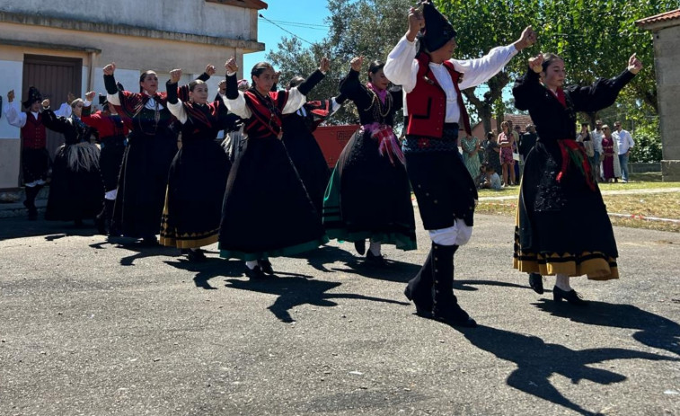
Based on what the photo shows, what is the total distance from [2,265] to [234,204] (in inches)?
99.8

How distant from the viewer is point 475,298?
5.74 metres

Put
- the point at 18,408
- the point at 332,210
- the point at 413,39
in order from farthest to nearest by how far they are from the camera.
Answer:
the point at 332,210, the point at 413,39, the point at 18,408

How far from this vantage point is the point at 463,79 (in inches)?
207

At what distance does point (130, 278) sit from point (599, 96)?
14.1 ft

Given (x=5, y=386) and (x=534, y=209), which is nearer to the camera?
(x=5, y=386)

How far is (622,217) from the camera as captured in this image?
37.0ft

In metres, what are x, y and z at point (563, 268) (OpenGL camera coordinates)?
(1.58, -0.43, -5.29)

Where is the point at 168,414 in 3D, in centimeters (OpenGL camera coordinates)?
(-76, -91, -331)

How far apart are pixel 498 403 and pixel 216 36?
17.3m

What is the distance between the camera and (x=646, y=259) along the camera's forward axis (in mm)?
7426

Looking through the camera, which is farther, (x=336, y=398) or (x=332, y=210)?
(x=332, y=210)

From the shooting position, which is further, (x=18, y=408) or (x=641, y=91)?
(x=641, y=91)

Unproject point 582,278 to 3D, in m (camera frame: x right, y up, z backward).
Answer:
(2.13, -0.62, -6.57)

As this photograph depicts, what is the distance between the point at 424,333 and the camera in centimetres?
466

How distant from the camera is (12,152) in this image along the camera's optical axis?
1611 cm

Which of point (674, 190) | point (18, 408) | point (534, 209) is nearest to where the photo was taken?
point (18, 408)

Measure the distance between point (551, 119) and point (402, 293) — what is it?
1770 millimetres

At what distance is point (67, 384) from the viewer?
3.74m

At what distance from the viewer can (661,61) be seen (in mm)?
24203

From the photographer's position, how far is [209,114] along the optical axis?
7750 millimetres

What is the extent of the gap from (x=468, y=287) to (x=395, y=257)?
1935 mm

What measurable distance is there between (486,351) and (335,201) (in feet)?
12.0
